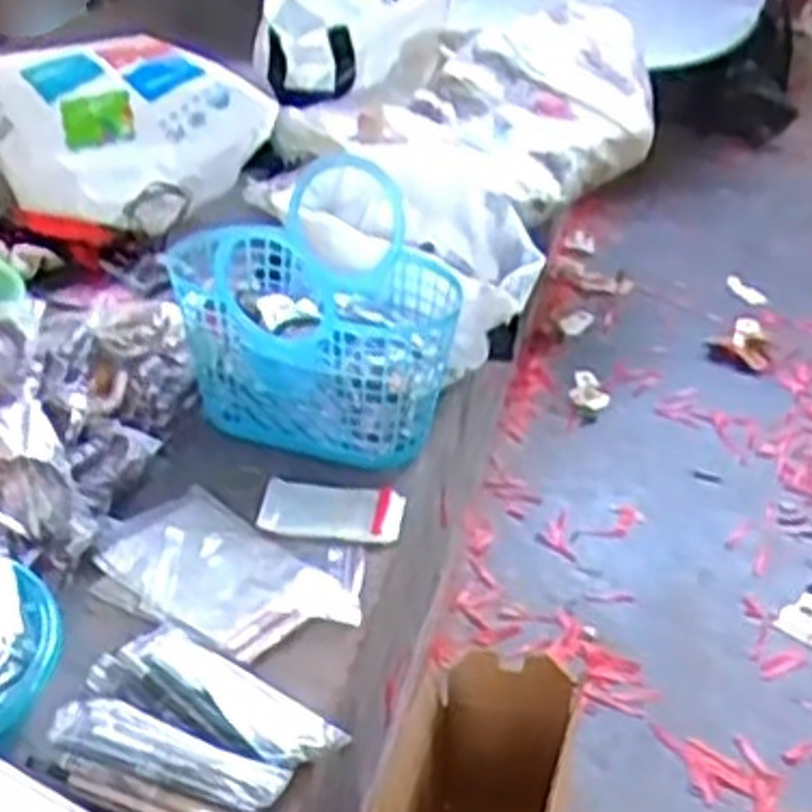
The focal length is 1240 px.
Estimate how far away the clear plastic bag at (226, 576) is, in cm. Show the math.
Edge pixels: (134, 516), (357, 626)
Real size ≈ 20.7 cm
Apparent size = sqrt((357 - 134)^2 + (626 - 516)^2) = 249 px
Distance = focal length * real size / apparent size = 1240 * 20.7 / 249 = 103.1 cm
